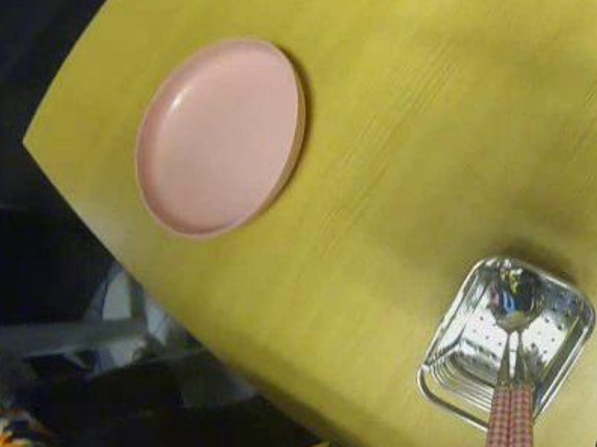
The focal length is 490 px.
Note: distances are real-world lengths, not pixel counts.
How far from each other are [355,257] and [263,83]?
0.21 metres

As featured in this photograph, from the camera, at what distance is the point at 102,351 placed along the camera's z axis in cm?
153.3

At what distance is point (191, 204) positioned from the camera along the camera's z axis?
1.569 ft

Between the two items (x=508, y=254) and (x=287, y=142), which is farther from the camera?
(x=287, y=142)

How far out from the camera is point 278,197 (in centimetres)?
43.4

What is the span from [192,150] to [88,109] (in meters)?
0.24

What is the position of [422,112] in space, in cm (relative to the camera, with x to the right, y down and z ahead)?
(9.4, -10.4, 38.2)

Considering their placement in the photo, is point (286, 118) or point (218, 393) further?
point (218, 393)

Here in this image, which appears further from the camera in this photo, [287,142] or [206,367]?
[206,367]

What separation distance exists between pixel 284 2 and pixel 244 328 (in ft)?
1.22

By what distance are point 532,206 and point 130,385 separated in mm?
1157

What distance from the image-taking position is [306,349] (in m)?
0.40

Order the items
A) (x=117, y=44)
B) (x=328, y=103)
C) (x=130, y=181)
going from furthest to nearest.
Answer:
(x=117, y=44), (x=130, y=181), (x=328, y=103)

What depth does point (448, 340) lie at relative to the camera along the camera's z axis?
1.056 ft

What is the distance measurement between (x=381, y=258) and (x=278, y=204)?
110 millimetres

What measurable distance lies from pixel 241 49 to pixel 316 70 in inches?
3.38

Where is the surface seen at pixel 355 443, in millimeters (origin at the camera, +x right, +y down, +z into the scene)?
(35, 200, 362)

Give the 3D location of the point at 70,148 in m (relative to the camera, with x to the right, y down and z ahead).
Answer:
(-0.321, -0.118, 0.620)

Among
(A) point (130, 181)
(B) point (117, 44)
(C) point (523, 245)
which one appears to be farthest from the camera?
(B) point (117, 44)

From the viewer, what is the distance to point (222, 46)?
0.47 m

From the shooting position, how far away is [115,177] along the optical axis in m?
0.55

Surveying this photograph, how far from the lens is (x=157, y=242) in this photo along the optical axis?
49.8 cm

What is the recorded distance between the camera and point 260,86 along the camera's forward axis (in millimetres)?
457
